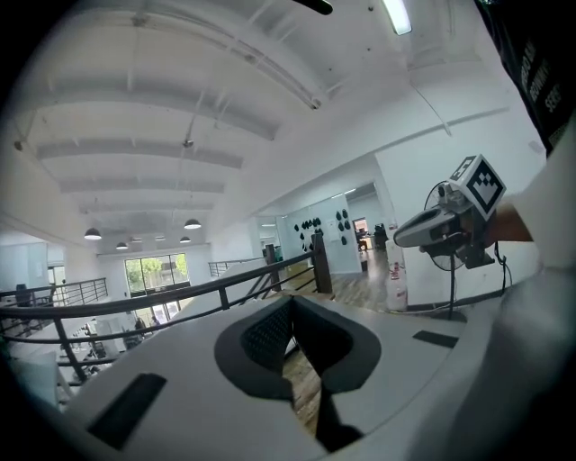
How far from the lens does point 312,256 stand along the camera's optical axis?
2.072 m

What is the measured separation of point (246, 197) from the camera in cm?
366.6

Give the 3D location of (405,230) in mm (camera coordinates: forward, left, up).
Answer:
(176, -181, -3)

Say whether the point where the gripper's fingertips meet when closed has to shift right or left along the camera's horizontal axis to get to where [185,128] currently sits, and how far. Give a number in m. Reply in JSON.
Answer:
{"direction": "left", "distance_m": 2.088}

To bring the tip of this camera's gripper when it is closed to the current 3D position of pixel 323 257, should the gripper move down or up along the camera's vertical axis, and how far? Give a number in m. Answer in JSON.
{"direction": "down", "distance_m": 0.430}

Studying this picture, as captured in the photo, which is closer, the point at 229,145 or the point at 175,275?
the point at 229,145

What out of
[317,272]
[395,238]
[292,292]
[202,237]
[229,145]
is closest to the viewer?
[395,238]

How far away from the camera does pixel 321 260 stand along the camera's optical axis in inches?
85.99

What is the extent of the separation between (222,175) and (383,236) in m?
6.945

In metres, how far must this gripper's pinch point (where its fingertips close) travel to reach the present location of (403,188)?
1.941

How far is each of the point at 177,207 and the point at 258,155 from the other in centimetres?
392.6

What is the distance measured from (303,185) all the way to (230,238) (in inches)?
141.36

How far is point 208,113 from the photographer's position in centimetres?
167.7

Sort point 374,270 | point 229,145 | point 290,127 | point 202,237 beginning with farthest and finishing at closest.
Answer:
point 202,237 → point 374,270 → point 229,145 → point 290,127

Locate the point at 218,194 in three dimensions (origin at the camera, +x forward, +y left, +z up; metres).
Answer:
(4.860, 2.776, 1.342)

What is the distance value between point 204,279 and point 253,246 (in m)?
4.154

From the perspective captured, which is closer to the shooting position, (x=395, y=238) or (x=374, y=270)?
(x=395, y=238)

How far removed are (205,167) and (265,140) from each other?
1939 millimetres

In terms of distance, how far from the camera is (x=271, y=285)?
140.8cm

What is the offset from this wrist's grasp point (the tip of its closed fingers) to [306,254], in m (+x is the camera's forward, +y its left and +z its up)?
(1.870, -0.240, -0.317)

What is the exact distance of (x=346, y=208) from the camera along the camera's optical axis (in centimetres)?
374.2

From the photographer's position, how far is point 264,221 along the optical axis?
16.386ft

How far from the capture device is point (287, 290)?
52.51 inches

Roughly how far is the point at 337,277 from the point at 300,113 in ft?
13.333

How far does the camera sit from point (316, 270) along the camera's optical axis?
2063mm

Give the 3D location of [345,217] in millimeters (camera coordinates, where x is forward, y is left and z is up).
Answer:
(3792, -1614, 348)

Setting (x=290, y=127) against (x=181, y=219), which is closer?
(x=290, y=127)
